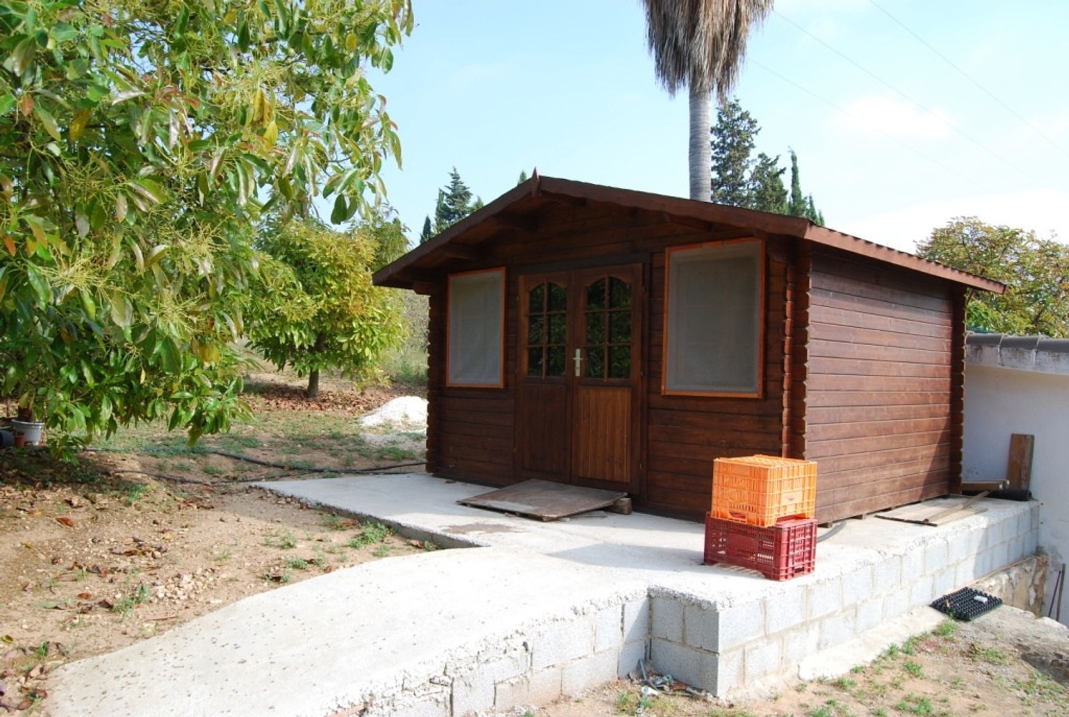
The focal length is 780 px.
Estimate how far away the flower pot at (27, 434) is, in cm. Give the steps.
Edges: (10, 424), (44, 424)
Physical size ≈ 32.4 cm
Size in the image = 44 - 10 = 34 px
Distance = focal length * physical size / size in the image = 780 * 32.4 / 34 = 743.3 cm
